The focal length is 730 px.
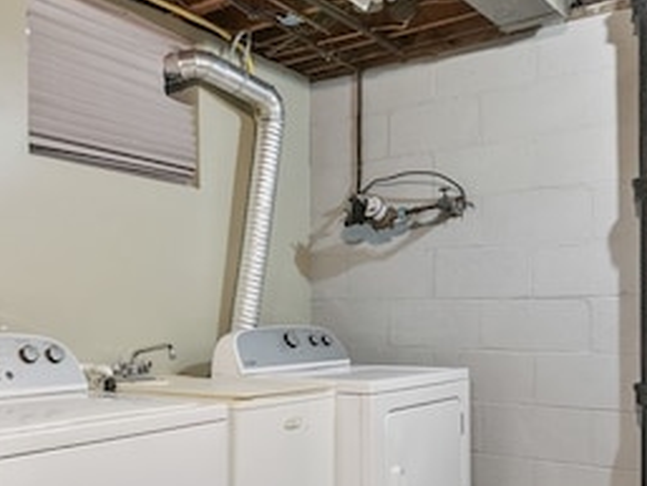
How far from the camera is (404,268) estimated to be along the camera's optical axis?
3.36 m

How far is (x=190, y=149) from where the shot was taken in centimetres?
302

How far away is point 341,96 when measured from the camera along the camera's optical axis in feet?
12.0

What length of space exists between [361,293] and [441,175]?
0.64 m

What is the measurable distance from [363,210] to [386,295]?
0.41 metres

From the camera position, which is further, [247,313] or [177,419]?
[247,313]

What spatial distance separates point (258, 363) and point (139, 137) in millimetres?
975

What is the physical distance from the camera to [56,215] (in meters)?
2.40

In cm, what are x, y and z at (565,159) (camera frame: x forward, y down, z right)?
(306, -31, 92)

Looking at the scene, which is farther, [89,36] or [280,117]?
[280,117]

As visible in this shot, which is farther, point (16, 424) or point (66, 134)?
point (66, 134)

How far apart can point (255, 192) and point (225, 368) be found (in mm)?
808

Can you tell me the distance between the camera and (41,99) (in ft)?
7.96

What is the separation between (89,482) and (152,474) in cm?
18

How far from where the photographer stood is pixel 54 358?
2.00 meters

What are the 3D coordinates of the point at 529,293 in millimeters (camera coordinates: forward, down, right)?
(3068, 219, 813)

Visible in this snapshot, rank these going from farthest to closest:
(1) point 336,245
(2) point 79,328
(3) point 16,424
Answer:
1. (1) point 336,245
2. (2) point 79,328
3. (3) point 16,424

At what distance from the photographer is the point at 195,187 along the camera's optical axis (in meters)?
3.01

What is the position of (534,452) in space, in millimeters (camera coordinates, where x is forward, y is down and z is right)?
(2990, 853, 837)

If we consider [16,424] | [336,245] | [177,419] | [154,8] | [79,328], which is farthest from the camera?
[336,245]

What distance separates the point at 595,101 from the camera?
3.03m

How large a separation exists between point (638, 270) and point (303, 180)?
5.09 feet

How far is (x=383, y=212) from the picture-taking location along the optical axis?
10.8ft
